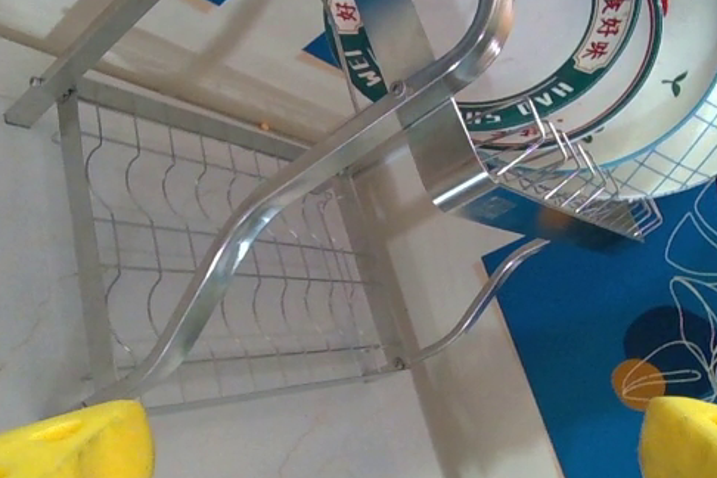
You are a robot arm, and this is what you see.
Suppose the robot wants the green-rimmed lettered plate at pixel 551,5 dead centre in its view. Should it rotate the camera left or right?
Right.
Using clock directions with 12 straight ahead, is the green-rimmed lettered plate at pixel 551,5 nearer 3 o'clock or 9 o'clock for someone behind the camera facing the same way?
3 o'clock.
